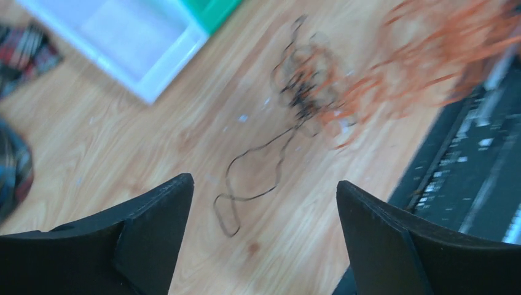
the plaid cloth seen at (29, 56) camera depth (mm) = 360
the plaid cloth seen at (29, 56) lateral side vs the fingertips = left
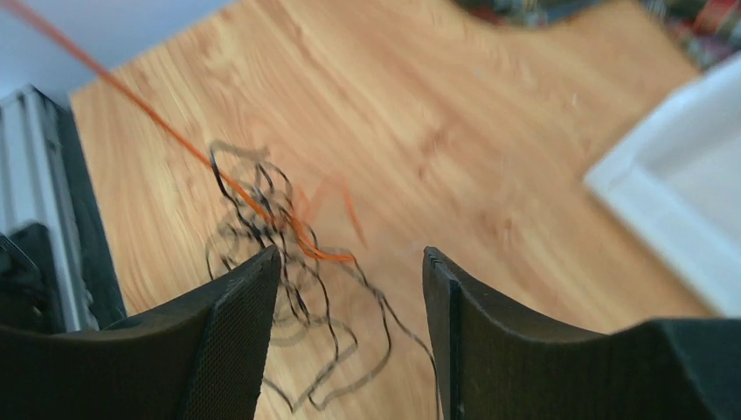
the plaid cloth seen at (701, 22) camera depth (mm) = 302
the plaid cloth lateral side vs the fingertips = right
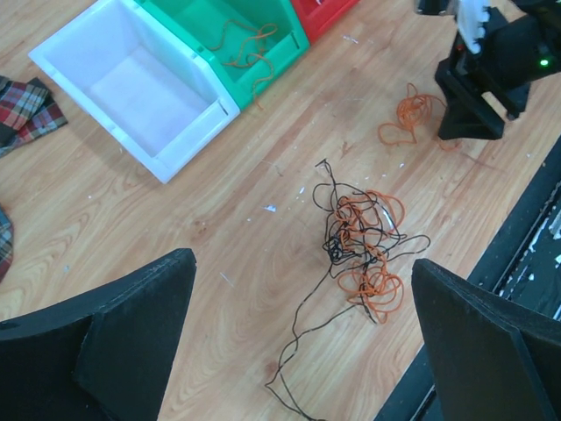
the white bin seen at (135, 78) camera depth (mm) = 467
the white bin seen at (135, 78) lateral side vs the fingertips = left
